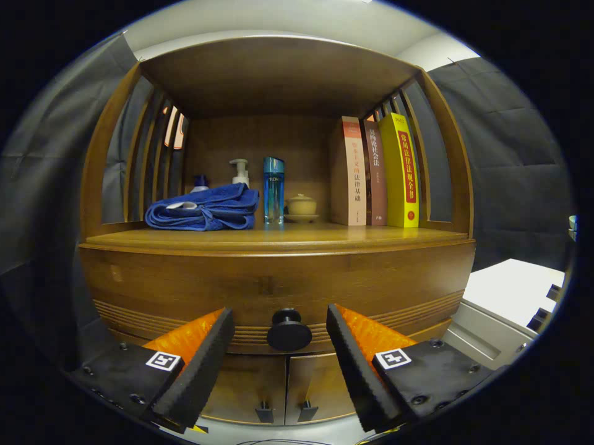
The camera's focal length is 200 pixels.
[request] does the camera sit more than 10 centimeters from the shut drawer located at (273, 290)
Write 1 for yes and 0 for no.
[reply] 1
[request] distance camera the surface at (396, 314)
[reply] 21.4 centimeters
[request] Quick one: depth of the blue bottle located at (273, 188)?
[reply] 51.1 centimeters
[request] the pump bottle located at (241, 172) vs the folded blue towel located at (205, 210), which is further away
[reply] the pump bottle
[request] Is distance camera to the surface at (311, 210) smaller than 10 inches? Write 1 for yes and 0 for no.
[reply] 0
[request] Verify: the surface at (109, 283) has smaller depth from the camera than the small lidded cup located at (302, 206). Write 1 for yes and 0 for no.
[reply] 1
